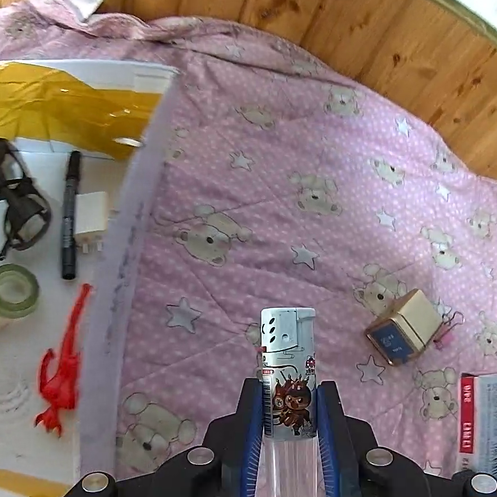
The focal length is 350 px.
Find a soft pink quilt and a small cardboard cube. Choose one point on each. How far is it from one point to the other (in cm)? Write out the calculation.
Soft pink quilt: pixel (317, 189), depth ≈ 37.2 cm
Small cardboard cube: pixel (405, 327), depth ≈ 29.2 cm
Difference in the image plane ≈ 16.3 cm
Depth difference = 37.2 − 29.2 = 8.0 cm
Distance = √(difference in the image plane² + depth difference²) = √(16.3² + 8.0²) = 18.2 cm
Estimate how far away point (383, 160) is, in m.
0.418
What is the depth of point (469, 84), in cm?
37.4
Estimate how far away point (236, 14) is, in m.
0.345
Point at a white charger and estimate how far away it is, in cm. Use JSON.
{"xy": [94, 223], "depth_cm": 25.2}
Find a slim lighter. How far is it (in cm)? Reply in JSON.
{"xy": [289, 398], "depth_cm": 11.6}
